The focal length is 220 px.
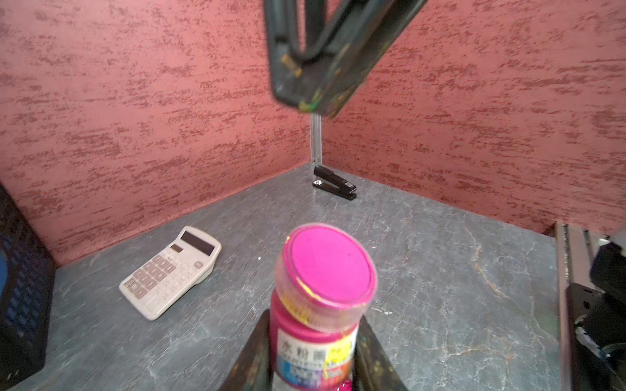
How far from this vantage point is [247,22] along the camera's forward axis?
597 millimetres

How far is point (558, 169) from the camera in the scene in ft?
1.558

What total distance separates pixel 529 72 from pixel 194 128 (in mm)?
771

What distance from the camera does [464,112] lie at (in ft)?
1.813

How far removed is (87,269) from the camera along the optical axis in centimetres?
42.7

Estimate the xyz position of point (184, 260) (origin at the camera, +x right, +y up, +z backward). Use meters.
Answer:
(-0.234, -0.115, -0.405)

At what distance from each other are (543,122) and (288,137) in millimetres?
675

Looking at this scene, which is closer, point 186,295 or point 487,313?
point 487,313

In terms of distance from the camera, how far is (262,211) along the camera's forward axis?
58.8cm

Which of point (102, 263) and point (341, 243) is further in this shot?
point (102, 263)

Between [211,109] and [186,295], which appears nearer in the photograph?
[186,295]

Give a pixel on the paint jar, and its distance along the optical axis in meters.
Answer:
(315,352), 0.064 meters

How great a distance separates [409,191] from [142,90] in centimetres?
76.2

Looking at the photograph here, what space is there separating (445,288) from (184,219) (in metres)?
0.593

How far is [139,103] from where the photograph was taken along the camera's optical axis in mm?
481

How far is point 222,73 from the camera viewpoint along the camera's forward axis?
58.8 centimetres

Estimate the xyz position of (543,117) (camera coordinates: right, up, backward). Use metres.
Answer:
(0.491, 0.150, -0.463)

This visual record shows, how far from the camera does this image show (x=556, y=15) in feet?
1.338
